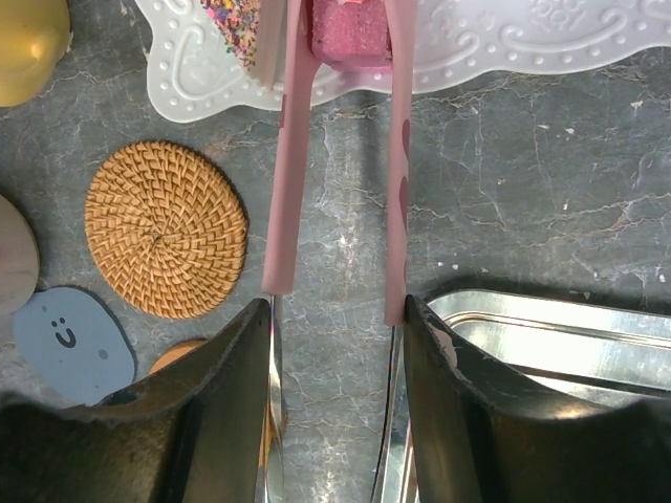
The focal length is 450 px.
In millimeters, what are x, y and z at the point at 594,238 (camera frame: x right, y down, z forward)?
(116, -6, 200)

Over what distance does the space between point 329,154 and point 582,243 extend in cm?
12.3

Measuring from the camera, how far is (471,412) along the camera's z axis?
0.226 ft

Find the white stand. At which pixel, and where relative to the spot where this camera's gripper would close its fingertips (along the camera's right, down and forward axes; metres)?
[519,43], offset (0.070, -0.099, 0.022)

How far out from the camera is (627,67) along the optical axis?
180mm

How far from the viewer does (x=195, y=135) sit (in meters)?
0.233

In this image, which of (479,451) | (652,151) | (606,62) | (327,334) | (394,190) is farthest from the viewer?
(327,334)

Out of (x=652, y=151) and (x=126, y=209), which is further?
(x=126, y=209)

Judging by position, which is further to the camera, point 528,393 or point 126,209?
point 126,209

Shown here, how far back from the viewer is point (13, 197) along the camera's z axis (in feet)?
0.893

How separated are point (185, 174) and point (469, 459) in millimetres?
204

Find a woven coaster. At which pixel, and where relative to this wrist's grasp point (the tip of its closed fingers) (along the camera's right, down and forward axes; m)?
(166, 230), offset (-0.091, -0.031, 0.096)

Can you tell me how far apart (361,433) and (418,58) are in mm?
198

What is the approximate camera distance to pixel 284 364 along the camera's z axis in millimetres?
258

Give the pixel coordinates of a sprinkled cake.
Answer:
(231,16)

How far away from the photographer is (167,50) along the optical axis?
20.3 cm

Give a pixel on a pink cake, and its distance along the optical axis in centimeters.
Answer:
(350, 25), 15.1 centimeters

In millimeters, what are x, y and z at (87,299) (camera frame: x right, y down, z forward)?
(-151, 29, 277)

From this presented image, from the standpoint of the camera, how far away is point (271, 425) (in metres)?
0.271

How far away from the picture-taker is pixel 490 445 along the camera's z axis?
0.060 metres

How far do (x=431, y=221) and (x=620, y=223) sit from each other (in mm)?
82

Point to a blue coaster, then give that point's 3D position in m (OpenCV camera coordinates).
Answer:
(71, 333), at (-0.167, 0.052, 0.288)
